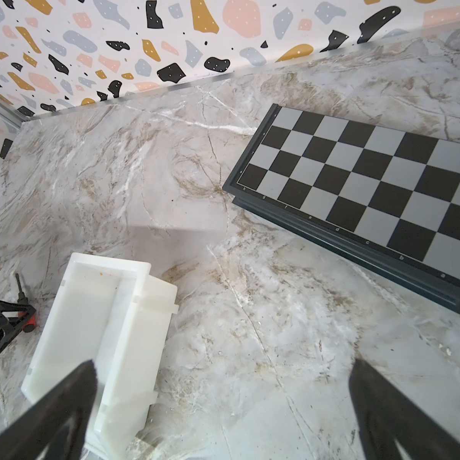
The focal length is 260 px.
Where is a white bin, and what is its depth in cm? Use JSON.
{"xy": [112, 309], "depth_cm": 35.6}
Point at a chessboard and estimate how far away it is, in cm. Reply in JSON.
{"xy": [411, 203], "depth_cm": 22.4}
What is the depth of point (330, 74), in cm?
35.6
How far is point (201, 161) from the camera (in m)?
0.393
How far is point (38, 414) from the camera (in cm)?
6.8
